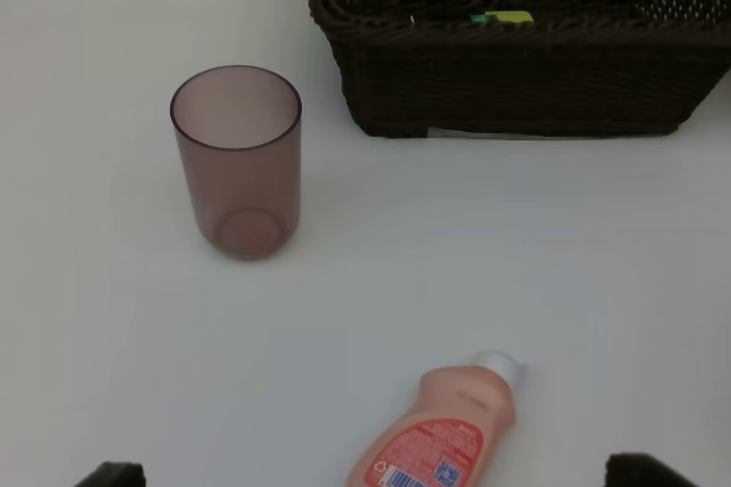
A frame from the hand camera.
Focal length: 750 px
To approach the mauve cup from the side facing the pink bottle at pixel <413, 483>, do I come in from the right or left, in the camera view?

right

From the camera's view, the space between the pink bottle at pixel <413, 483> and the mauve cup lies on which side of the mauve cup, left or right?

right

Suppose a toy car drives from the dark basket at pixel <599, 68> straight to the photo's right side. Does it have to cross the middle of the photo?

no

